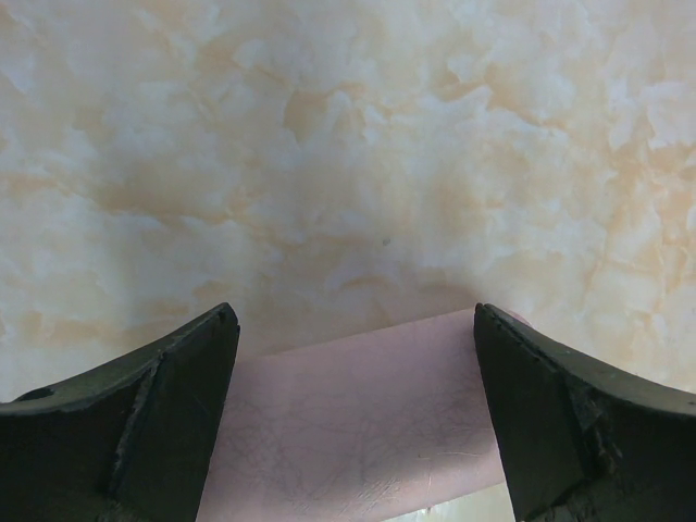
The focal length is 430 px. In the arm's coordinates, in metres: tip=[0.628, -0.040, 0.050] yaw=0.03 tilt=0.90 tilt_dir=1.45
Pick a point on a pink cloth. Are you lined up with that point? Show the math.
Pink cloth: pixel (365, 426)
Spot straight below the gripper: (348, 310)
Error right in the picture ≈ 0.002 m
Error up in the picture ≈ -0.035 m
Picture right, in the arm's axes = (cos(yaw), sin(yaw)) = (cos(0.03), sin(0.03)) = (1.000, 0.030)
Picture up, in the arm's axes = (-sin(yaw), cos(yaw)) = (-0.030, 1.000)
Move = error right × picture right + error up × picture up = 0.002 × (1.000, 0.030) + (-0.035) × (-0.030, 1.000) = (0.003, -0.035) m
Target = tip + move = (0.628, -0.040) + (0.003, -0.035) = (0.631, -0.075) m
Length of the move = √(0.003² + (-0.035)²) = 0.035 m
Lined up (within 0.02 m)? 0.035 ≥ 0.02, so no
